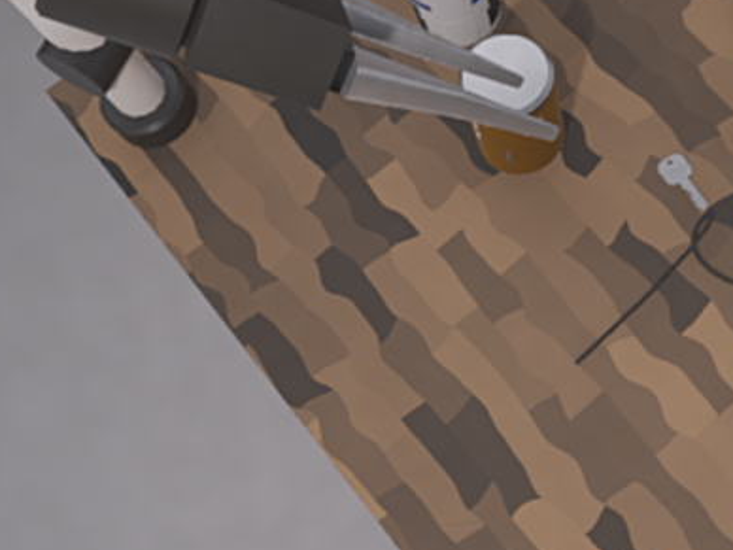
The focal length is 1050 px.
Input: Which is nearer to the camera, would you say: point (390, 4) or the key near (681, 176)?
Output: the key near (681, 176)
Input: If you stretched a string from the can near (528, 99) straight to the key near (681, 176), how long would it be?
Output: 15.9 centimeters
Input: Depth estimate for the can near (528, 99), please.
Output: 79.0 centimeters
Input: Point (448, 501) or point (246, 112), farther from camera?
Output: point (246, 112)
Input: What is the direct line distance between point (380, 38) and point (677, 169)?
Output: 38.7 centimeters
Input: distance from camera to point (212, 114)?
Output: 98.7 centimeters
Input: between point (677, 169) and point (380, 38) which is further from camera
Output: point (677, 169)
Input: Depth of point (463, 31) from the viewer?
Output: 91.6 centimeters
